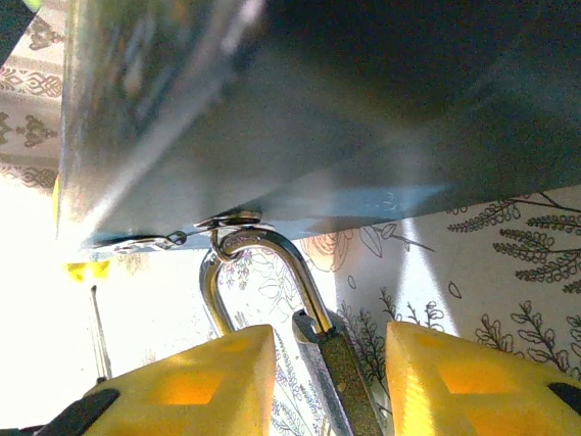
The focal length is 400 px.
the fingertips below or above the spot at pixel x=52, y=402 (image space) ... above
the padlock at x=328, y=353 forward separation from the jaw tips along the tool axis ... 0.8 centimeters
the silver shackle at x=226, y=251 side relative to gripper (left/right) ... left
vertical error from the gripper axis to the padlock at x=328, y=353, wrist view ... 1.2 centimeters down
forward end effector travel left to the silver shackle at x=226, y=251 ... 1.7 centimeters
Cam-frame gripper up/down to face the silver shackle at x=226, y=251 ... up
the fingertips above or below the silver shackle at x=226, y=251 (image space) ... below
